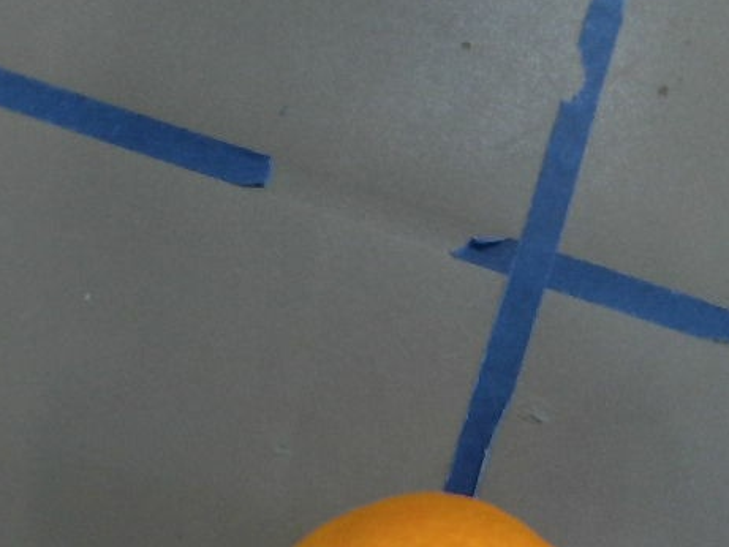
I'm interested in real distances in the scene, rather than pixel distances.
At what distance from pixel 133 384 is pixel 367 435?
61 mm

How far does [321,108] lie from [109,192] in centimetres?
6.1

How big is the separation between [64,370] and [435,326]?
95mm

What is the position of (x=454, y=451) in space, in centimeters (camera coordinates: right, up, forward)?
(2.3, -4.5, 18.6)

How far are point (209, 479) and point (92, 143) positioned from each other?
9.3 cm

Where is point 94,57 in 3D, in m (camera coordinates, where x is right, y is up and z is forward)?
(-0.073, 0.059, 0.198)

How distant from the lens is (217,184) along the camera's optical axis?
0.194 m

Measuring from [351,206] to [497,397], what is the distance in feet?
0.206

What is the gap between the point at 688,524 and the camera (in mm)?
185

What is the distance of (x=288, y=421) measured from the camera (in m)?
0.185

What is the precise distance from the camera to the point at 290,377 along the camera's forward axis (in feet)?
0.613

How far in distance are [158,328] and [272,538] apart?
0.060m

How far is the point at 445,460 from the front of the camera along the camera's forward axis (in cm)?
18.5

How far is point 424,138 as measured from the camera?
19.8 centimetres

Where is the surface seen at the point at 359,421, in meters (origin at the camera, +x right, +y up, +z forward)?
(-0.001, -0.038, 0.186)

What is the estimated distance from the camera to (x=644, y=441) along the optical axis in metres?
0.188

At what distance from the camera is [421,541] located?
15.1 centimetres

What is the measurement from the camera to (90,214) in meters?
0.191
